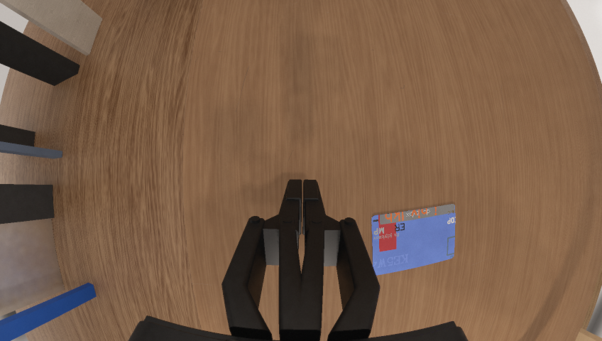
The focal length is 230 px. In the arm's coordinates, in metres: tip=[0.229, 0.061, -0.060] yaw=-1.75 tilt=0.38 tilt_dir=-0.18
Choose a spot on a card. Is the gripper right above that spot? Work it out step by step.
Card: at (412, 238)
Spot straight below the gripper: (302, 194)
Gap right in the picture ≈ 0.096 m
Gap up in the picture ≈ -0.038 m
Picture right, in the arm's axes = (cos(yaw), sin(yaw)) = (cos(-1.75), sin(-1.75)) = (-0.178, -0.984)
Picture up, in the arm's axes = (-sin(yaw), cos(yaw)) = (0.984, -0.178)
Move = gap right · picture right + gap up · picture up = 0.096 · (-0.178, -0.984) + (-0.038) · (0.984, -0.178) = (-0.054, -0.088) m
Target = tip + move = (0.229, 0.061) + (-0.054, -0.088) = (0.175, -0.027) m
Length of the move = √((-0.054)² + (-0.088)²) = 0.103 m
Lined up (within 0.02 m)? 0.103 ≥ 0.02, so no
